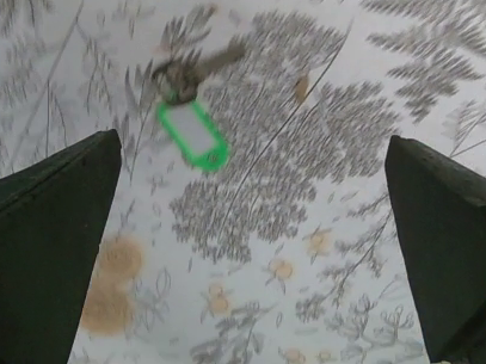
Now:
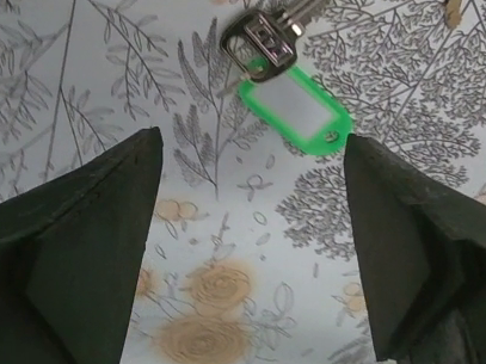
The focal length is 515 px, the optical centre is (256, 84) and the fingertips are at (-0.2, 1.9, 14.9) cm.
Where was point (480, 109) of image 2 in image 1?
[317, 165]
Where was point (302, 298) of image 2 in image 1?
[177, 288]
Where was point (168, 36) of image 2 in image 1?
[122, 64]
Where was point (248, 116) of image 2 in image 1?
[161, 130]
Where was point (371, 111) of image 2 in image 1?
[242, 148]
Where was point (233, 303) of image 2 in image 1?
[125, 277]
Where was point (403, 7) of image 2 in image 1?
[268, 83]
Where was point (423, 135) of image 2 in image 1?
[276, 175]
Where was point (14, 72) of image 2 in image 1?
[24, 64]
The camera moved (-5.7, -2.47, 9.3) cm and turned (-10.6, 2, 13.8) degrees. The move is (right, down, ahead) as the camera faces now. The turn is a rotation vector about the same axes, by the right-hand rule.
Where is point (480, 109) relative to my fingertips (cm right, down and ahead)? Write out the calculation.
Match in image 1: (317, 165)
Lens distortion: small
Without the rotation = (317, 165) rotated by (10.6, -2, -13.8) degrees = (304, 55)
Shift in x = 304 - 480 = -176 px
Pixels from centre = 304 - 256 = 48 px
Depth = (focal length * move right - pixels from centre * move ahead) / shift = (515 * (-5.7) - 48 * 9.3) / (-176) = (-2935.5 - 446.4) / (-176) = -3381.9 / (-176) = 19.2 cm
Right of the camera = (x - centre x) * depth / focal length = (480 - 256) * 19.2 / 515 = 8.4 cm
Down from the camera = (y - centre y) * depth / focal length = (109 - 84) * 19.2 / 515 = 0.9 cm
Offset = (right, down, depth) - fingertips = (8.4, 0.9, 19.2) - (-0.2, 1.9, 14.9) = (8.6, -1.0, 4.3) cm
If I closed now, would that point be between the fingertips? no
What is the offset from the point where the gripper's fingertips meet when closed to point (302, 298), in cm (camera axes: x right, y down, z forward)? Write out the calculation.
Match in image 1: (177, 288)
Lens distortion: small
Without the rotation = (177, 288) rotated by (10.6, -2, -13.8) degrees = (201, 200)
Shift in x = 201 - 302 = -101 px
Pixels from centre = 201 - 256 = -55 px
Depth = (focal length * move right - pixels from centre * move ahead) / shift = (515 * (-5.7) - (-55) * 9.3) / (-101) = (-2935.5 - (-511.5)) / (-101) = -2424 / (-101) = 24.0 cm
Right of the camera = (x - centre x) * depth / focal length = (302 - 256) * 24.0 / 515 = 2.1 cm
Down from the camera = (y - centre y) * depth / focal length = (298 - 84) * 24.0 / 515 = 10.0 cm
Offset = (right, down, depth) - fingertips = (2.1, 10.0, 24.0) - (-0.2, 1.9, 14.9) = (2.3, 8.1, 9.1) cm
If I closed now, would that point be between the fingertips? no
